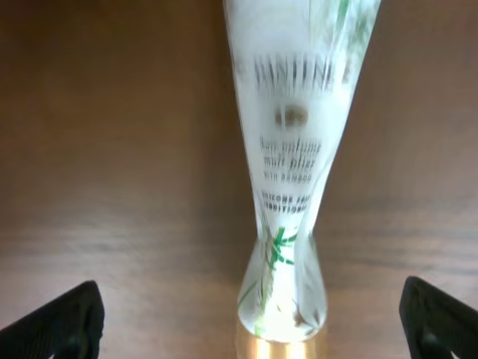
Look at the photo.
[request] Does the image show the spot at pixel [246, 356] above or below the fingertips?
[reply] Below.
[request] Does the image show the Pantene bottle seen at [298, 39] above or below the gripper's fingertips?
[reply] Above.
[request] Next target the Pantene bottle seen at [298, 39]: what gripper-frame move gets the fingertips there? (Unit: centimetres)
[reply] Right 1.5 cm, up 6.7 cm, forward 4.6 cm.
